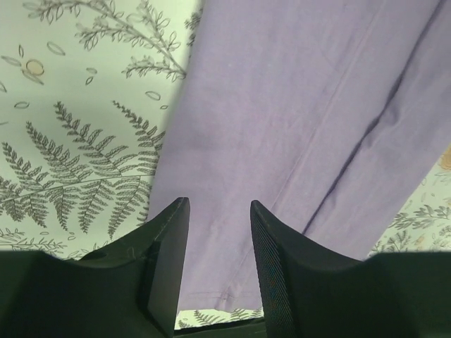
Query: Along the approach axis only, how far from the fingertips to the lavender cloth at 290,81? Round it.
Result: Approx. 8 centimeters
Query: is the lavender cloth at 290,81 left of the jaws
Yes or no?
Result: No
